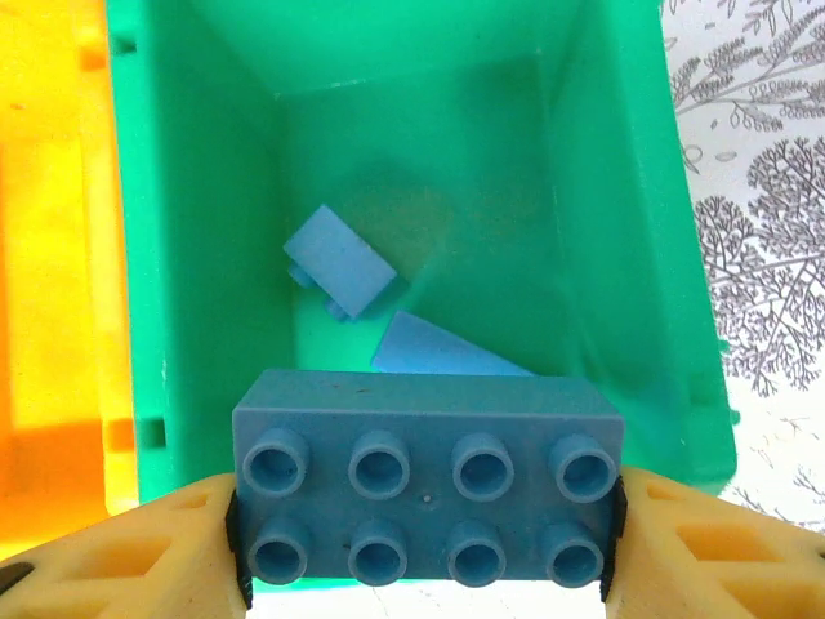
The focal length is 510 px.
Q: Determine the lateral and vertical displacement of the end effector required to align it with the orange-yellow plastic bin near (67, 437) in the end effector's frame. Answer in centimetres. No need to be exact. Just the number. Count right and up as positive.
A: (-14, -6)
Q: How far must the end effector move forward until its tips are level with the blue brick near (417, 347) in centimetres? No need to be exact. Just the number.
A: 6
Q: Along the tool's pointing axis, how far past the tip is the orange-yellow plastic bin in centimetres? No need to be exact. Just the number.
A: 9
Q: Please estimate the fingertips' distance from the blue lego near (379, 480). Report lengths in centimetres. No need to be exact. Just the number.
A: 2
